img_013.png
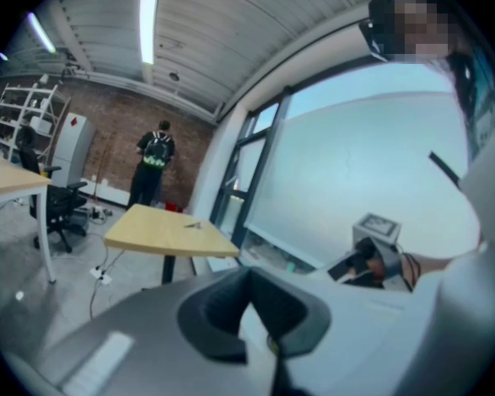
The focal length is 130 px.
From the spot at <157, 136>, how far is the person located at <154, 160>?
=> approx. 0.45 m
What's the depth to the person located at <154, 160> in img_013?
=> approx. 1.67 m
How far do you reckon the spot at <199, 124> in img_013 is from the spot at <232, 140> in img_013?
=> approx. 1.51 m
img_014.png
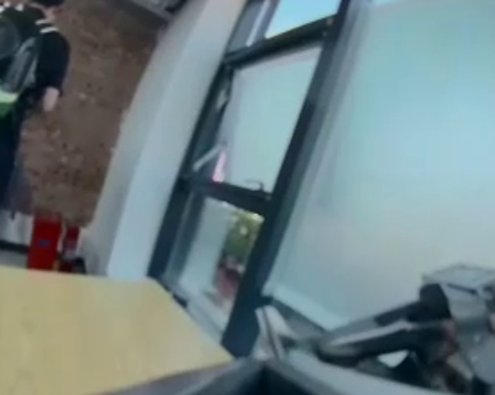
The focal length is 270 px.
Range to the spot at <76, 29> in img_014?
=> approx. 2.23 m
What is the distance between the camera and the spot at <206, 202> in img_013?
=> approx. 2.20 m
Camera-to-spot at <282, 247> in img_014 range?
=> approx. 1.04 m
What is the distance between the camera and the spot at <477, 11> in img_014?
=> approx. 0.70 m
